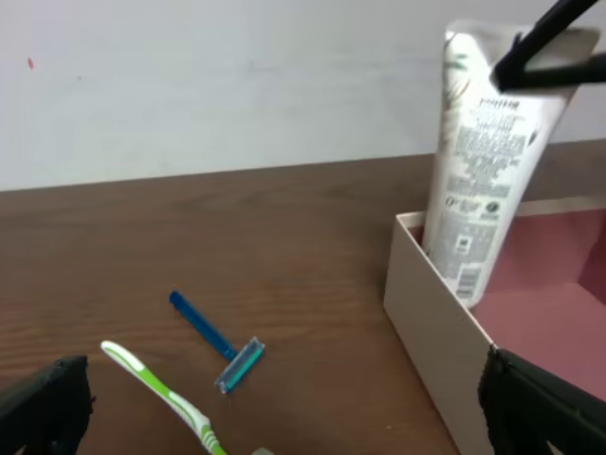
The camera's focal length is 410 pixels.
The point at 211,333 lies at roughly 32.4 centimetres from the camera.
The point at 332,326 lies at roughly 34.3 centimetres from the camera.
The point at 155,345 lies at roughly 32.0 centimetres from the camera.
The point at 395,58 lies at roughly 57.6 centimetres from the camera.
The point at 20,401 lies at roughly 6.8 centimetres from the camera.
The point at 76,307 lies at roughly 35.5 centimetres from the camera.
